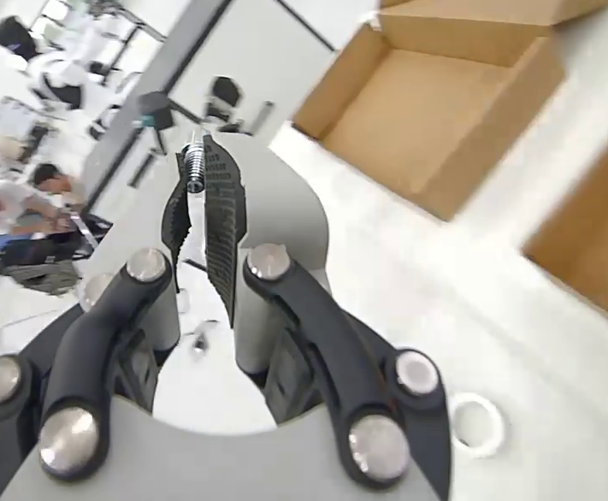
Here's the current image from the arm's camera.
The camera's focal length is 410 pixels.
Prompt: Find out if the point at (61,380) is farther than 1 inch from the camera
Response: Yes

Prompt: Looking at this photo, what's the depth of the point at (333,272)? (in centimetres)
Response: 59.4 centimetres

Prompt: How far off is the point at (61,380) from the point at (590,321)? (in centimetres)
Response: 41.6 centimetres

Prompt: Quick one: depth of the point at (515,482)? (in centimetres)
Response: 37.9 centimetres

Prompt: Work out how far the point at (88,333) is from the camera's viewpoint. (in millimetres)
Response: 71 millimetres

